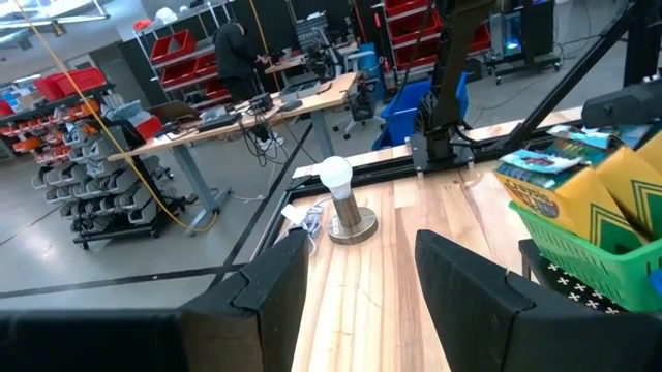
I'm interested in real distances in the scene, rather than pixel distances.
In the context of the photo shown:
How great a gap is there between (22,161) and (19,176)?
0.402 meters

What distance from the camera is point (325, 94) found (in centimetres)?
206.4

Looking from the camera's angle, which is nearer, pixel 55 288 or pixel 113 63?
pixel 55 288

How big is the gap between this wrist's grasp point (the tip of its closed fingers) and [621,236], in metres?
0.206

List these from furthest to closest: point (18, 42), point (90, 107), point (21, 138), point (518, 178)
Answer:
1. point (18, 42)
2. point (21, 138)
3. point (90, 107)
4. point (518, 178)

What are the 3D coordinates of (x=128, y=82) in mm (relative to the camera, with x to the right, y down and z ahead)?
(-2929, -1531, 4742)

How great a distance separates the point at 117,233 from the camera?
9.385 feet

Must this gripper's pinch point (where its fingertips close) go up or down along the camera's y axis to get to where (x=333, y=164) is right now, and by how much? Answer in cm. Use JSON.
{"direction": "up", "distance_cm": 6.1}

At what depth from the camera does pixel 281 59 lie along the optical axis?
3.991 metres

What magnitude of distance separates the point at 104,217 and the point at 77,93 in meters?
1.079

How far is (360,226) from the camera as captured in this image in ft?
2.048

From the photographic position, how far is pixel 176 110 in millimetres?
2536

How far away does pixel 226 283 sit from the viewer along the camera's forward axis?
7.0 cm

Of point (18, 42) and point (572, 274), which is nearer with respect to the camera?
point (572, 274)

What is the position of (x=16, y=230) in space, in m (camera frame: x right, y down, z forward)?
(-3.697, 0.487, 3.857)

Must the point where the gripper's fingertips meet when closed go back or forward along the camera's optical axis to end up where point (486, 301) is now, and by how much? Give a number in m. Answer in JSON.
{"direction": "back", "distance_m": 0.043}

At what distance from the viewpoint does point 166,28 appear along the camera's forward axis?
14.488 feet

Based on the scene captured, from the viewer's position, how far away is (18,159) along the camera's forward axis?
5.328 metres

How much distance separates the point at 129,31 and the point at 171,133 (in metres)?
3.288

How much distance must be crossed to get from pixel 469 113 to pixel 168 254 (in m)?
2.865

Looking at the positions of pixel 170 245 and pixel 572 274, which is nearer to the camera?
pixel 572 274

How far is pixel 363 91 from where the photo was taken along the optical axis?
235.6 cm

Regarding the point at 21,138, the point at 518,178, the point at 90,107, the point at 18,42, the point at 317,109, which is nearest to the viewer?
the point at 518,178

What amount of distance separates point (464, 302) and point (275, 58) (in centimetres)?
430.8

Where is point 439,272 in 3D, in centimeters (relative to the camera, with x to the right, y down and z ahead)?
(2.8, 2.2, 8.8)

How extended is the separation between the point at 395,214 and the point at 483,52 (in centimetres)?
370.1

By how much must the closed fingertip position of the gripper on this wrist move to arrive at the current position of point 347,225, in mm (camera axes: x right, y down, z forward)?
(15, 50, 522)
